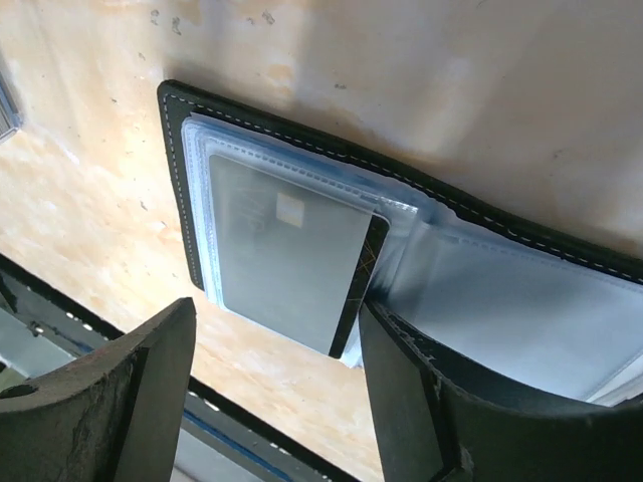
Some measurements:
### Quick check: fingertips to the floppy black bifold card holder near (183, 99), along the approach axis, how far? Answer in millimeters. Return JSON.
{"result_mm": 28}

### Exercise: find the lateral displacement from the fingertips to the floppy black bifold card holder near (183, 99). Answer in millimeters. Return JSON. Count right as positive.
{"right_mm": -25}

